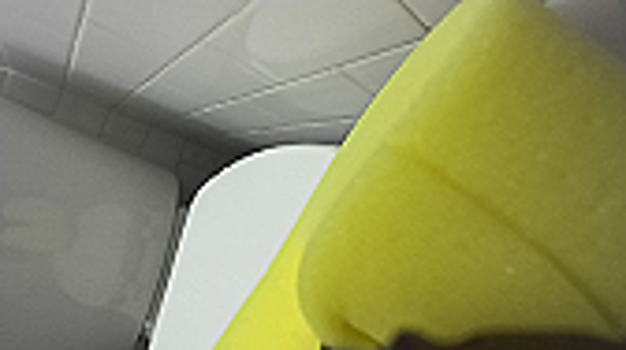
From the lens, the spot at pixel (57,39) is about 13.6 inches away.
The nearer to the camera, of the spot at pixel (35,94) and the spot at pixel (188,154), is the spot at pixel (35,94).
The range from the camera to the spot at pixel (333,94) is 11.6 inches.
